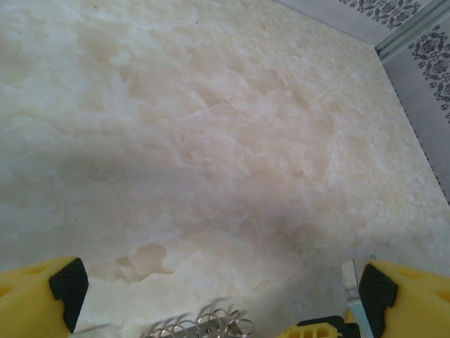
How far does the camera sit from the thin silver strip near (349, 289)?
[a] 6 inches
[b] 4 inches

[a]

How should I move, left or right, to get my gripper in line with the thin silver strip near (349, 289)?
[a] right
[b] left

[a]

